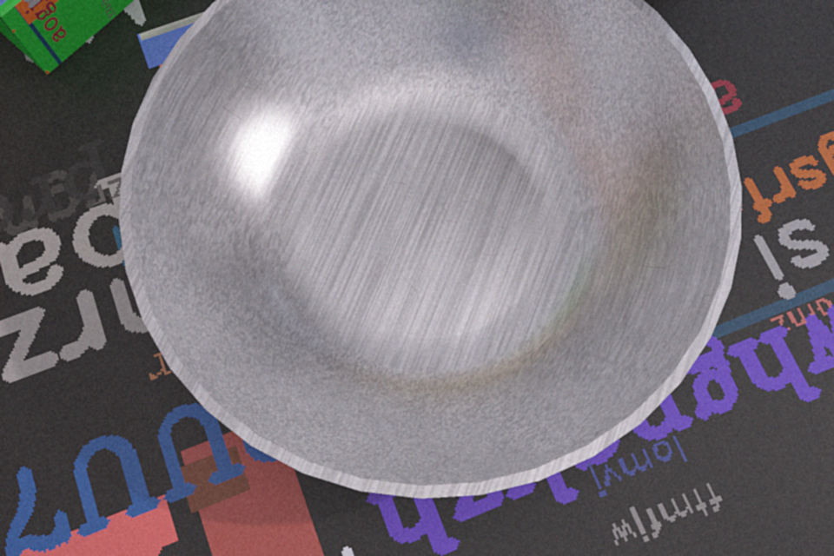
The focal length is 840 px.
Input: Guess how far the bowl seen at [430, 231] is from the lens. In centimetres, please. Tell me briefly.
Output: It's about 26.7 centimeters away.
Input: Estimate the distance from the camera to the spot at [332, 100]. In centimetres, please. Tell me briefly.
Output: That's 27.6 centimeters.
Input: What is the depth value of the spot at [571, 520] in centimetres? Tell me briefly.
Output: Around 24.4 centimeters.
Input: Depth reading at the spot at [55, 550] in centimetres? Tell me briefly.
Output: It's roughly 24.3 centimeters from the lens.
Input: Compute the depth of the spot at [766, 243] in camera coordinates. In centimetres, please. Tell me briefly.
Output: Around 26.9 centimeters.
